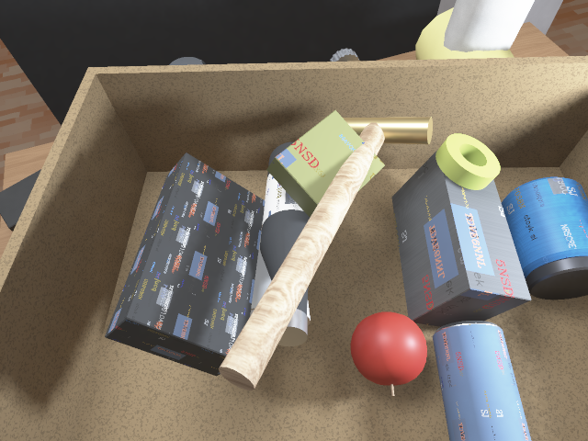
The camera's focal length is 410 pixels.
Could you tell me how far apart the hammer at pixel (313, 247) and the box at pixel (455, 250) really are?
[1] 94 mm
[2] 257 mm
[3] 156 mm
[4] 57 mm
3
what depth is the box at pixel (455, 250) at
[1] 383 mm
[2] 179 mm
1
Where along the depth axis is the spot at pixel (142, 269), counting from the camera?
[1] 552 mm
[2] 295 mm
2
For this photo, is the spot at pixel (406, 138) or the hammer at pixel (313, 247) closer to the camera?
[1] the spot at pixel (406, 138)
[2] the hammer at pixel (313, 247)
2
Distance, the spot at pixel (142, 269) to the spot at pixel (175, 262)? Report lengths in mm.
26 mm
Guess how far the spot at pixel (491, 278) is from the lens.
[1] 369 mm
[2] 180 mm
1
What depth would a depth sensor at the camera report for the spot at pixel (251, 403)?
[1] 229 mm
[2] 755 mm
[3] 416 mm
3
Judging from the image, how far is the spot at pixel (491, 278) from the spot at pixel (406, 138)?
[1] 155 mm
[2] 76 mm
1
